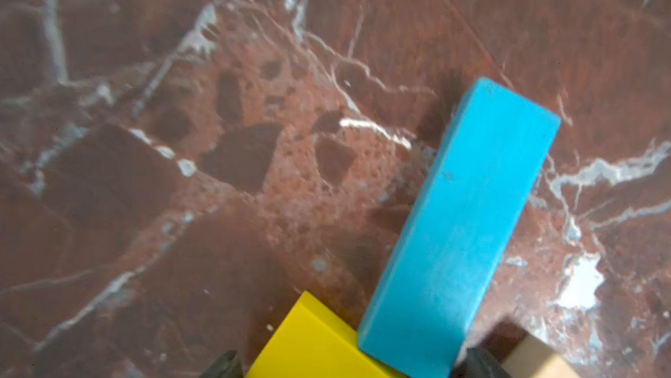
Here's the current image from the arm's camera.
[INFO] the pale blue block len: 9 cm
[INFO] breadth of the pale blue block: 3 cm
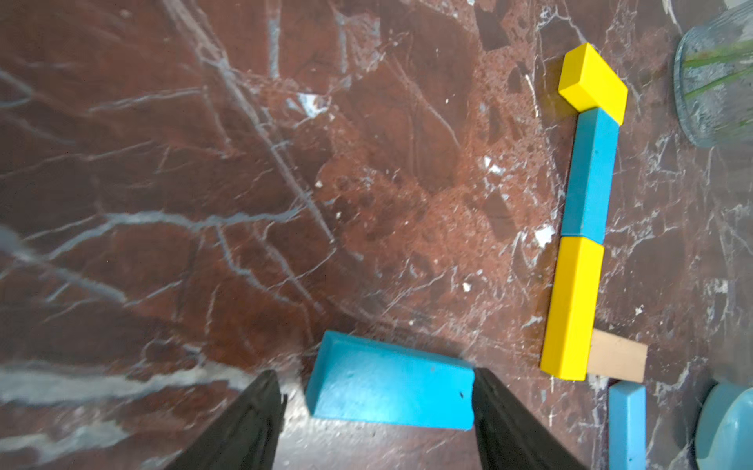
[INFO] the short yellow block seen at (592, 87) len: 7 cm
